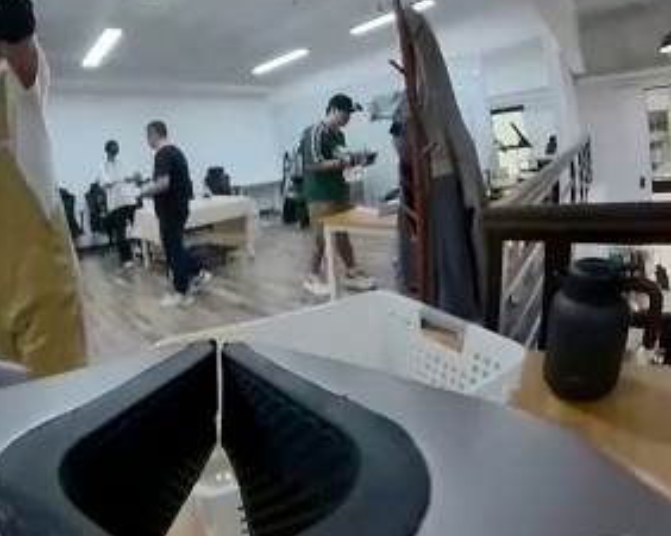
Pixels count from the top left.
Input: If you stretched a string from pixel (460, 384) straight to pixel (498, 1), how long would it be, in feet? Number only.
Output: 17.7
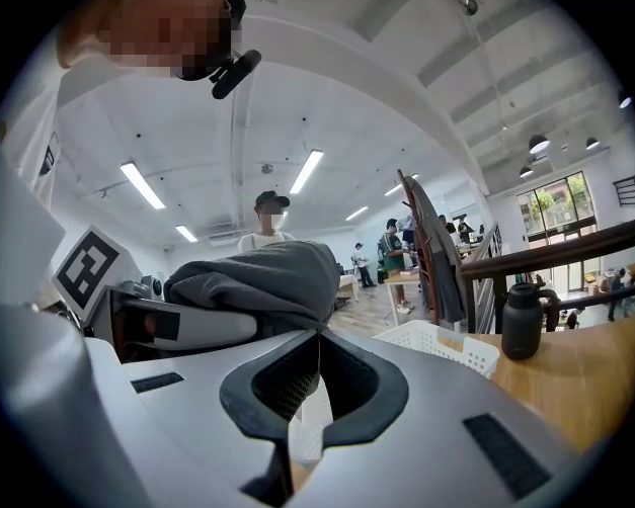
Input: If you stretched a string from pixel (345, 120) straight to pixel (238, 203), how long would it be, in feet? Number only.
Output: 10.0
